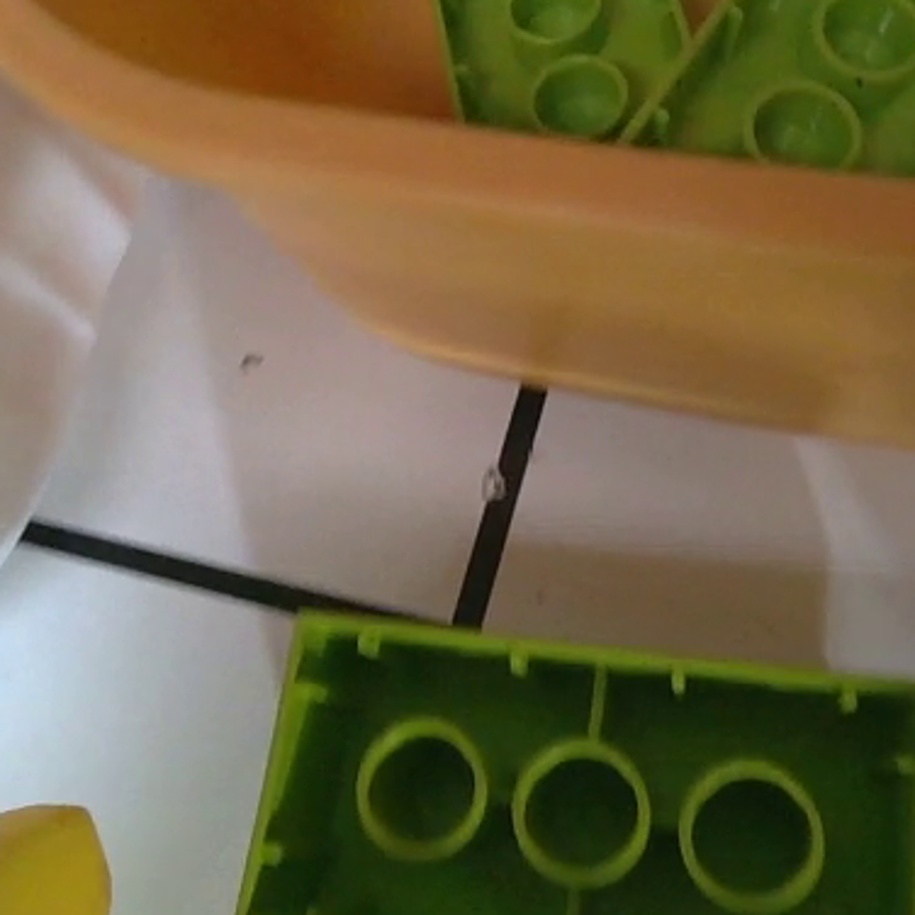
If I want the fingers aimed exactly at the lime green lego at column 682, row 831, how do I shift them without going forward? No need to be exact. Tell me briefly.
It needs 1 cm right and 0 cm up.
